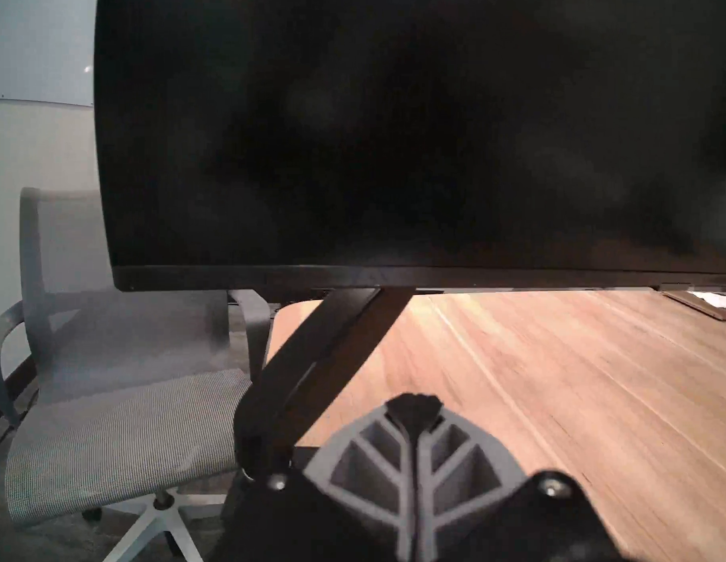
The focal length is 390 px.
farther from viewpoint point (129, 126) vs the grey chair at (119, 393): the grey chair at (119, 393)
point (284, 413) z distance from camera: 0.277 m
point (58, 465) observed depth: 0.596 m
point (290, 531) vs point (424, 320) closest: point (290, 531)
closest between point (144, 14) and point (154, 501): point (144, 14)
